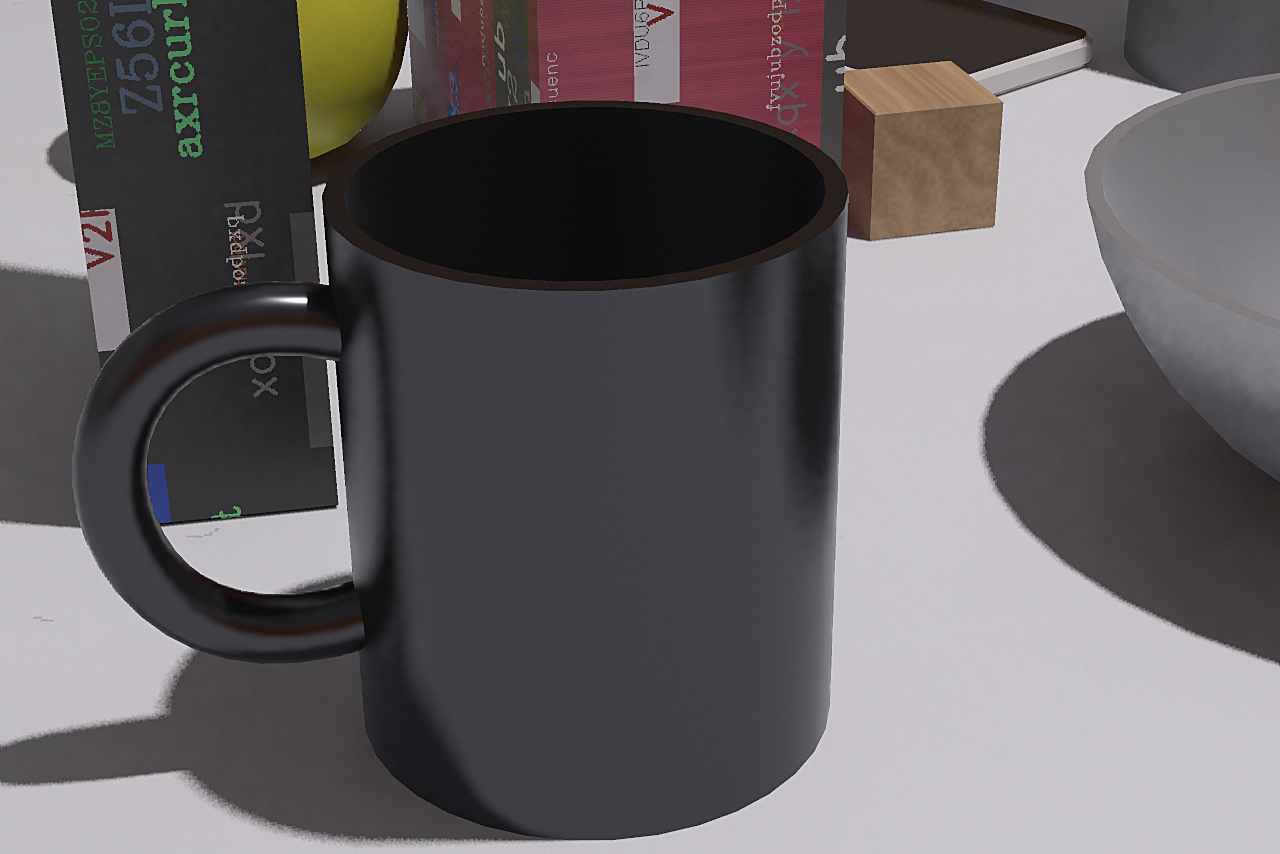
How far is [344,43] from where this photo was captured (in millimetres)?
505

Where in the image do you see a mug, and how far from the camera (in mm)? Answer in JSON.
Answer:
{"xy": [543, 460], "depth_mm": 276}

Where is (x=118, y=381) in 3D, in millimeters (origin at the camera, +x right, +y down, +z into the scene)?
(-68, -6, 287)

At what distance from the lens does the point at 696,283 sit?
0.877ft

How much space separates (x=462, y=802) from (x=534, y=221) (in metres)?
0.088

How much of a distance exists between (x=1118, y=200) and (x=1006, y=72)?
190 mm

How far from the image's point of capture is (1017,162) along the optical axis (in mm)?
537

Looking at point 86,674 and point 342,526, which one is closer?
point 86,674

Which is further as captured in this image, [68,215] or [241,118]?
[68,215]

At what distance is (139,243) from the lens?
357mm

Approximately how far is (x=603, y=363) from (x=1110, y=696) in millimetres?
110

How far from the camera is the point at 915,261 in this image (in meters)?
0.483

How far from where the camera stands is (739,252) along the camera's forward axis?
1.070 feet

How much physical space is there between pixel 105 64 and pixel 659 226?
3.59 inches

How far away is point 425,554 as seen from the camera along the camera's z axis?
290mm

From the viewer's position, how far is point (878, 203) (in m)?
0.489

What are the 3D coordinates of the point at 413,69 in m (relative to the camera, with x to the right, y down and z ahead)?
(-0.058, -0.092, 0.563)

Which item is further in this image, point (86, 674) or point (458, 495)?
point (86, 674)
